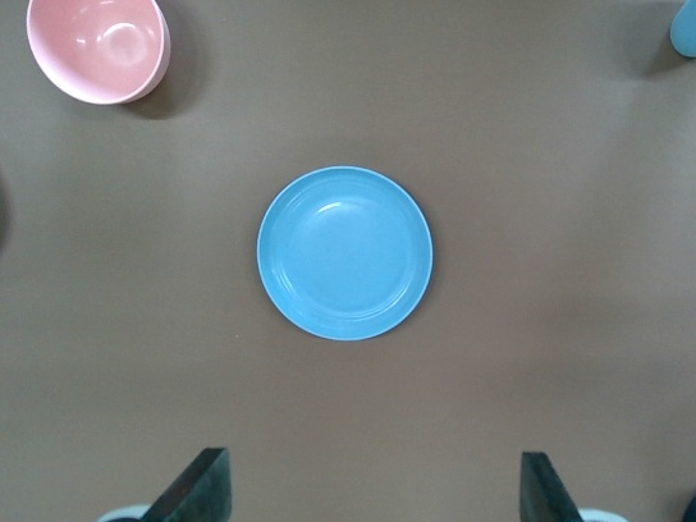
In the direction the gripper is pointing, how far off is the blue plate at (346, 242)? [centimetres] 42.2
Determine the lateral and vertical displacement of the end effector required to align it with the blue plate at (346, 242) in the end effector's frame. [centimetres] left 6.2, up 5.9
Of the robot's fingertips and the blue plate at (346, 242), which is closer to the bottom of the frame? the robot's fingertips
